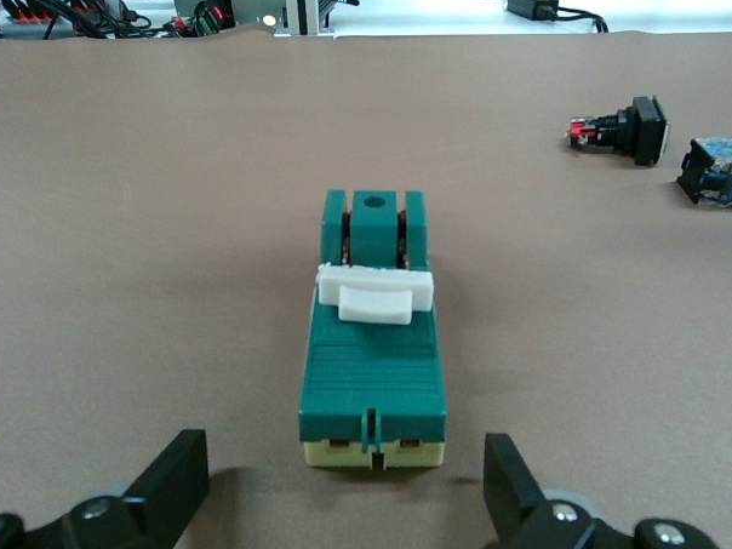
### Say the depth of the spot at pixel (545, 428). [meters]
0.162m

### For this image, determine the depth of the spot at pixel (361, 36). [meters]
0.642m

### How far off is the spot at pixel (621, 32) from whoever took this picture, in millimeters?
670mm

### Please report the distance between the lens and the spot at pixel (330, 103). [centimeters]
43.0cm

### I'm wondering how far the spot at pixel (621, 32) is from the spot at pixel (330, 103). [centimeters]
50.5cm

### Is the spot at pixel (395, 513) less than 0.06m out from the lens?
no

